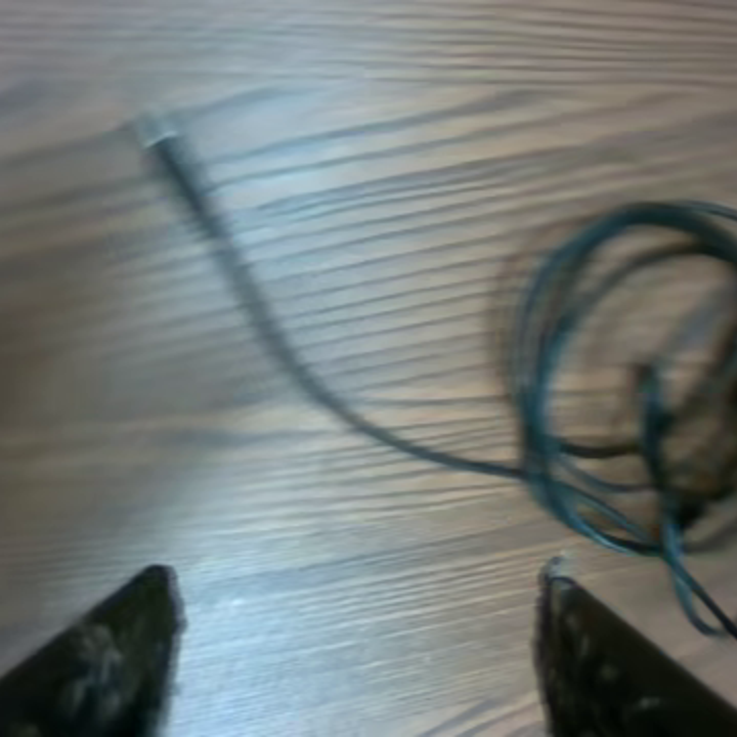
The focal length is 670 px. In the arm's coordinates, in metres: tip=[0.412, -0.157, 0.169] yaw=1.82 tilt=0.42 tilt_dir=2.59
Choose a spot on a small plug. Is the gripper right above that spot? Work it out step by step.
Small plug: at (164, 140)
Going straight down, the gripper lands at: (225, 385)
Gap right in the picture ~ -0.019 m
Gap up in the picture ~ 0.091 m
Picture right, in the arm's axes = (cos(yaw), sin(yaw)) = (cos(1.82), sin(1.82)) = (-0.247, 0.969)
Picture up, in the arm's axes = (-sin(yaw), cos(yaw)) = (-0.969, -0.247)
Move = gap right * picture right + gap up * picture up = -0.019 * (-0.247, 0.969) + 0.091 * (-0.969, -0.247) = (-0.083, -0.041) m
Target = tip + move = (0.412, -0.157) + (-0.083, -0.041) = (0.329, -0.198) m
Length of the move = sqrt((-0.083)**2 + (-0.041)**2) = 0.093 m
Lined up (within 0.02 m)? 0.093 >= 0.02, so no
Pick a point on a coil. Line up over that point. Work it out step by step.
Coil: at (672, 389)
Going straight down, the gripper lands at: (225, 385)
Gap right in the picture ~ 0.214 m
Gap up in the picture ~ -0.013 m
Picture right, in the arm's axes = (cos(yaw), sin(yaw)) = (cos(1.82), sin(1.82)) = (-0.247, 0.969)
Picture up, in the arm's axes = (-sin(yaw), cos(yaw)) = (-0.969, -0.247)
Move = gap right * picture right + gap up * picture up = 0.214 * (-0.247, 0.969) + (-0.013) * (-0.969, -0.247) = (-0.040, 0.211) m
Target = tip + move = (0.412, -0.157) + (-0.040, 0.211) = (0.372, 0.054) m
Length of the move = sqrt((-0.040)**2 + 0.211**2) = 0.215 m
Lined up already (within 0.02 m)? 0.215 >= 0.02, so no
